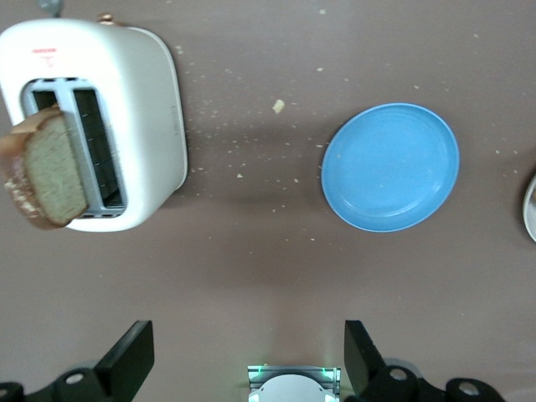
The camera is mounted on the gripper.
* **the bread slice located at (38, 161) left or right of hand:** left
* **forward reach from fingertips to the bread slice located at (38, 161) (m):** 0.136
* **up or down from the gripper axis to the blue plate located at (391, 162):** up
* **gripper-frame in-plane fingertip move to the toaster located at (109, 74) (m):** left: 0.144 and up: 0.173
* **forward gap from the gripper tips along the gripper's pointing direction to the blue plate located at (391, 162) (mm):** 334
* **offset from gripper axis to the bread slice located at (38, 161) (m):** left: 0.202 and up: 0.090
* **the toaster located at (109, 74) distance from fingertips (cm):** 27.6
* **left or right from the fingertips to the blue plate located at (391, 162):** right
